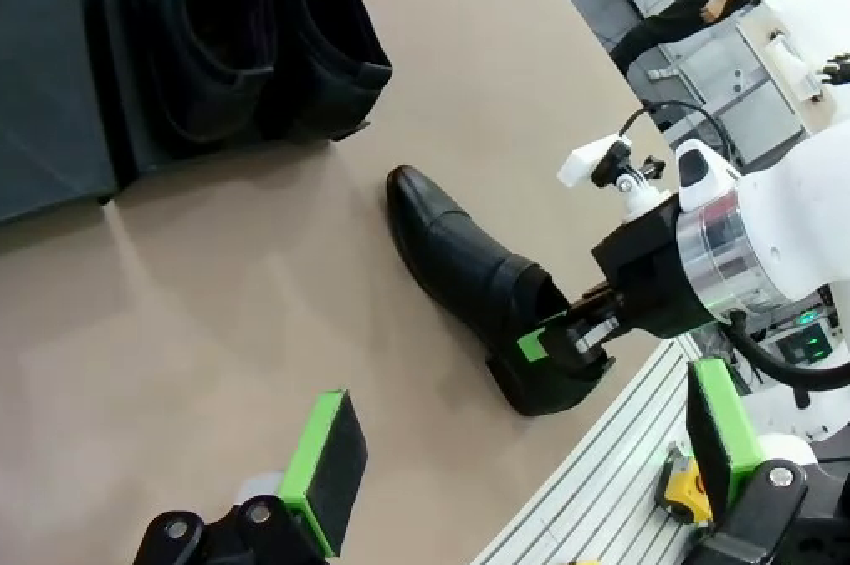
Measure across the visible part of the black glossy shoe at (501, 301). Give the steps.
Physical span ≈ 27.2 cm
Opposite edges: (399, 168), (578, 401)
Span in the image = sqrt((578 - 399)^2 + (401 - 168)^2) = 294 px
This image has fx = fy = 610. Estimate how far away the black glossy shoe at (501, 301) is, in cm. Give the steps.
Depth = focal length * physical span / span in the image = 610 * 27.2 / 294 = 56.4 cm
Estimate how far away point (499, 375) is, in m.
0.55
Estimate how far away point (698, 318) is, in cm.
39.3
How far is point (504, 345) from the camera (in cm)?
52.2
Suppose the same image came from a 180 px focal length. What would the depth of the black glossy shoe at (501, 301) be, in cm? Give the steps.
Depth = focal length * physical span / span in the image = 180 * 27.2 / 294 = 16.7 cm
